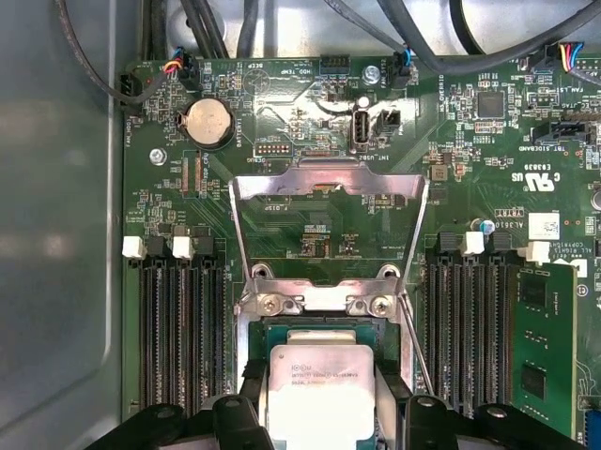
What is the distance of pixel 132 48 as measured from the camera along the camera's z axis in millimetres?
174

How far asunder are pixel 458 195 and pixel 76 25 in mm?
165

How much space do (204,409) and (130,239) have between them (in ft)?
0.24

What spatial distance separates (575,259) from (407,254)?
71mm

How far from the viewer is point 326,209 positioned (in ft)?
0.53

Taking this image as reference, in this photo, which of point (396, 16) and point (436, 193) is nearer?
point (396, 16)

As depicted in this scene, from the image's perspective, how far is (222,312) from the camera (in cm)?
16.2

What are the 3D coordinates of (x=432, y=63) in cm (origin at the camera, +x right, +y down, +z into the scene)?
(5.2, -6.4, 14.3)

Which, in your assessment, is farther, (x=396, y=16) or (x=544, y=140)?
(x=544, y=140)

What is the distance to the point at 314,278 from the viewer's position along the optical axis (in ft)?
0.53

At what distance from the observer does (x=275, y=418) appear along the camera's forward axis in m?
0.15

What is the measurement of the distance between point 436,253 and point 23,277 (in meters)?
0.14

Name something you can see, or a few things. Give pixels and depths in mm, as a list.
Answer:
- motherboard (311, 122): 164 mm
- socket (255, 343): 161 mm
- cpu cover (329, 181): 158 mm

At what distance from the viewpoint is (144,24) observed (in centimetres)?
18.0

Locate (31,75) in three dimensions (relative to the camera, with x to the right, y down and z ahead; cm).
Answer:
(-8.3, -4.8, 11.5)

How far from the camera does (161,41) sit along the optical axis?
182 millimetres

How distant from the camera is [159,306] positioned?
0.16 meters

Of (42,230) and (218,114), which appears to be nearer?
(42,230)
